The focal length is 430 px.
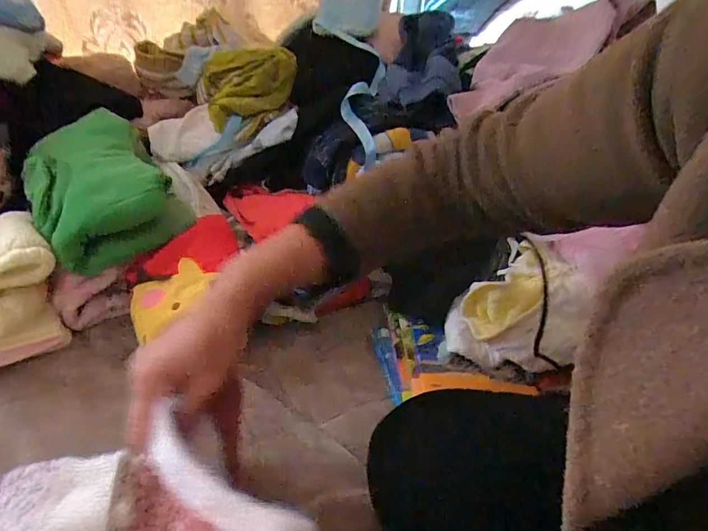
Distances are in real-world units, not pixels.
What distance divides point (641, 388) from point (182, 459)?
0.248 metres

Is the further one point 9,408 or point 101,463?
point 9,408

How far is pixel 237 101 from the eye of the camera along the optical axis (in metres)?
0.637

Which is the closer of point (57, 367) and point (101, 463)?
point (101, 463)

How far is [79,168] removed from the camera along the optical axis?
510 millimetres

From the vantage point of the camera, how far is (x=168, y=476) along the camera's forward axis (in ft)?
0.888

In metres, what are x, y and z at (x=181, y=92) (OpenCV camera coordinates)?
(-0.356, -0.354, 0.859)

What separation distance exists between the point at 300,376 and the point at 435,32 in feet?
2.060

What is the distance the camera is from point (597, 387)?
0.185m

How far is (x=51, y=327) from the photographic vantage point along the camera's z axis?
1.543 feet

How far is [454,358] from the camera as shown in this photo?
1.737 feet

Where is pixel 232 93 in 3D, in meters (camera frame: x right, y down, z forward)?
(-0.184, -0.257, 0.633)

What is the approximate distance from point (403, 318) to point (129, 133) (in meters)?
0.449

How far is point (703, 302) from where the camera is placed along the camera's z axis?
6.35 inches

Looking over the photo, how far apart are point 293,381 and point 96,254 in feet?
0.912

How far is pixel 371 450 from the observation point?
390 millimetres

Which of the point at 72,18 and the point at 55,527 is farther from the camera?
the point at 72,18

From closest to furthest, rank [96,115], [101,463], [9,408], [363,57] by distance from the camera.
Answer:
[101,463] → [9,408] → [96,115] → [363,57]

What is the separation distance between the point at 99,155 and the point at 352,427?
0.454m

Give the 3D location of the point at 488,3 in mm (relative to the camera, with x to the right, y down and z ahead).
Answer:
(362, -712, 1202)

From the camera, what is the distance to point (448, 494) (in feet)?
1.266

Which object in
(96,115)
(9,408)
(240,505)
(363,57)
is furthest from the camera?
(363,57)

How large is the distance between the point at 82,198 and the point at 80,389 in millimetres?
218
